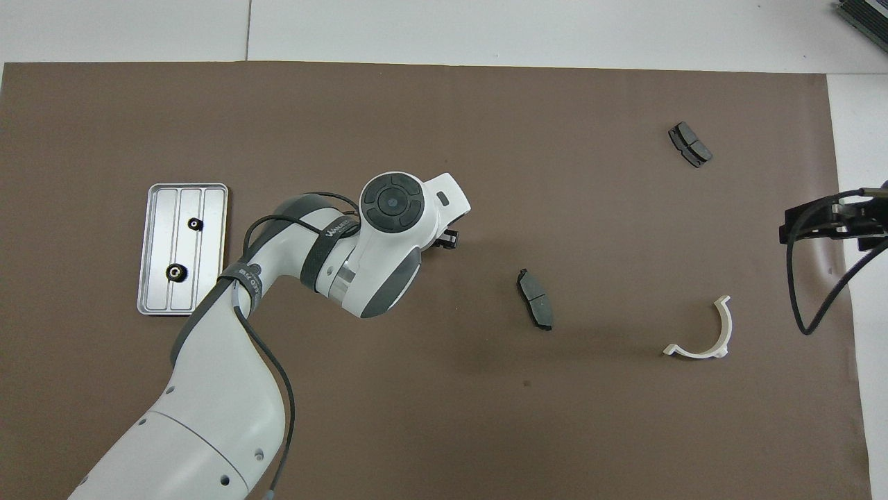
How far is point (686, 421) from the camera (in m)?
0.846
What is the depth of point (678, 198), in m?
0.894
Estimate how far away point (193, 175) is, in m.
0.892
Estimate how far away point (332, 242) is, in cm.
55.0
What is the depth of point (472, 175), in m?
0.898
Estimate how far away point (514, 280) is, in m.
0.872
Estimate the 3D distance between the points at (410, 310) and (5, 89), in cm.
89.9
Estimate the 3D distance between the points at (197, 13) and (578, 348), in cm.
98.5
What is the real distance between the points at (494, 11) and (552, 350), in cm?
67.5
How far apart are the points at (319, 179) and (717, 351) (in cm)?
79.0
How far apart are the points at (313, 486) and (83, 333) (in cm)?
49.3
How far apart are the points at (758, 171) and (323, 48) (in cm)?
86.7
